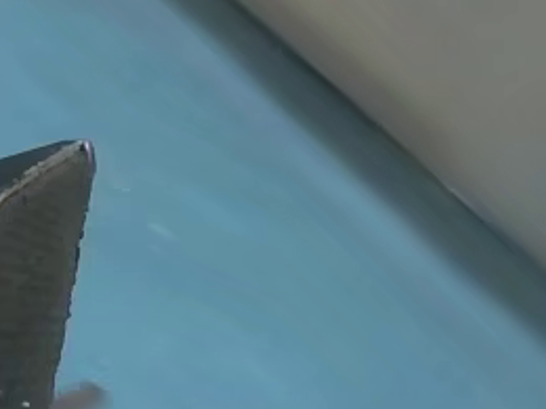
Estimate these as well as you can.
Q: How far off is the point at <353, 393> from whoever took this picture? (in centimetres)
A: Maybe 31.5 centimetres.
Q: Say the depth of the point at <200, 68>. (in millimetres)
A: It's about 524 millimetres away.
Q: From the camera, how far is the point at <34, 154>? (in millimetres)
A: About 94 millimetres.
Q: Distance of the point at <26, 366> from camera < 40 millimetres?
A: no
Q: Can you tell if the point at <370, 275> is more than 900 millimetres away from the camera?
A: no
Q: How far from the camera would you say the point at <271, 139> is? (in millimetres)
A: 493 millimetres or so.
